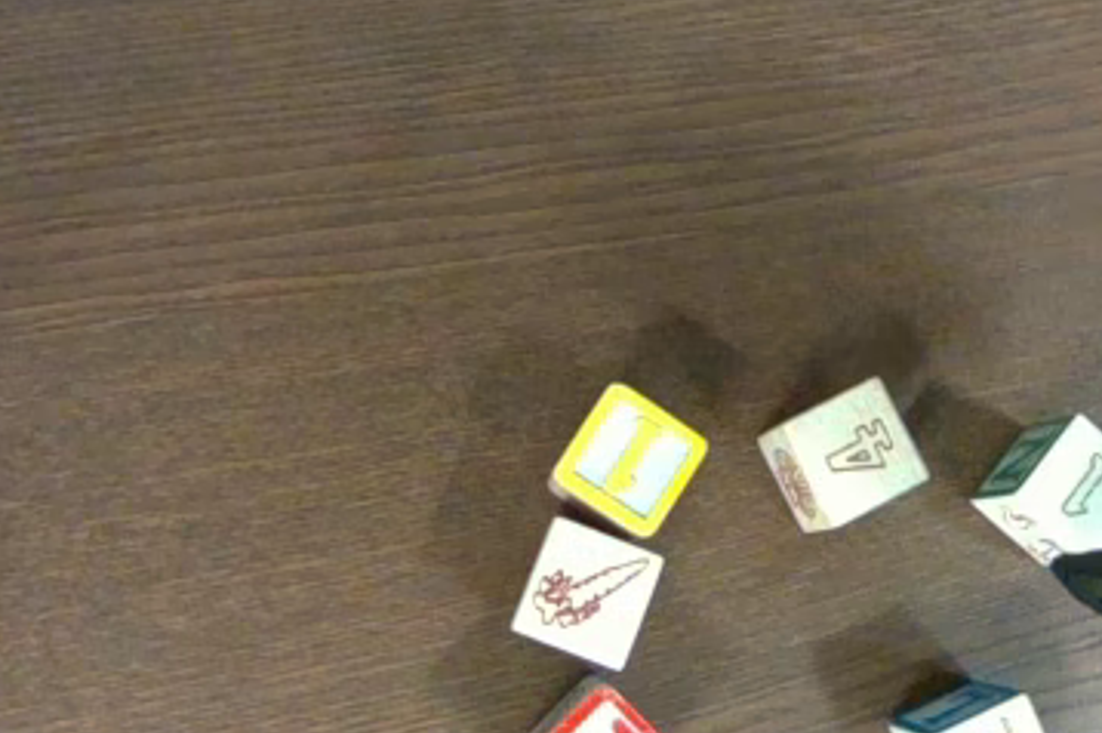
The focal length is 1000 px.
[request] If this photo were rotated a quarter turn clockwise, would the plain pale cube at 841,454 end up above or below the yellow-faced cube at 629,466?
[reply] Below
[request] To bring the yellow-faced cube at 629,466 horizontally closer to the plain pale cube at 841,454, is moving it rightward in the image the wrong way?
[reply] No
[request] Suppose the gripper picks items starting from the bottom of the frame and working up. Which of the plain pale cube at 841,454 or the red drawing at 558,608 does it pick first?
[reply] The red drawing
